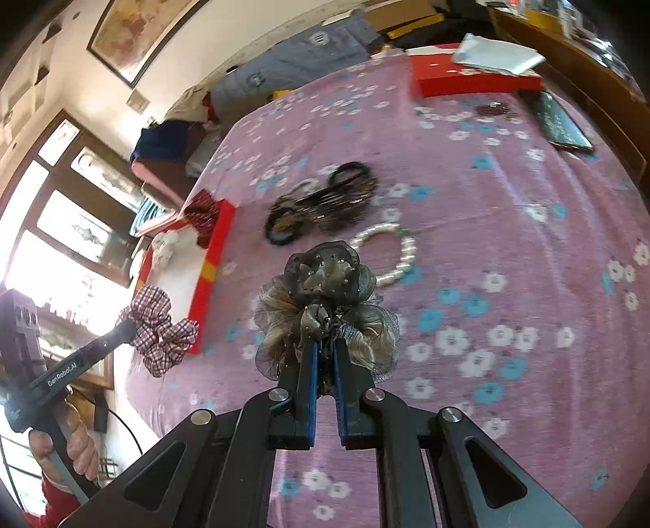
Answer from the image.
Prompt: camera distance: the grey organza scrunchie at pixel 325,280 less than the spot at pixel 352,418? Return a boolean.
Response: false

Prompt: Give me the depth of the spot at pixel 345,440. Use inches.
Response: Roughly 2.7 inches.

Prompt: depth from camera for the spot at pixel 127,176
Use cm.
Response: Maybe 264.5 centimeters.

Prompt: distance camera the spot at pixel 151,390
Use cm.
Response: 33.1 centimeters, roughly.

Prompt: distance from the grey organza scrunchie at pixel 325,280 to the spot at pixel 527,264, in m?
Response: My estimate is 0.178 meters.

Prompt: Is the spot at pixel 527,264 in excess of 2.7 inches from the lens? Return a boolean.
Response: true

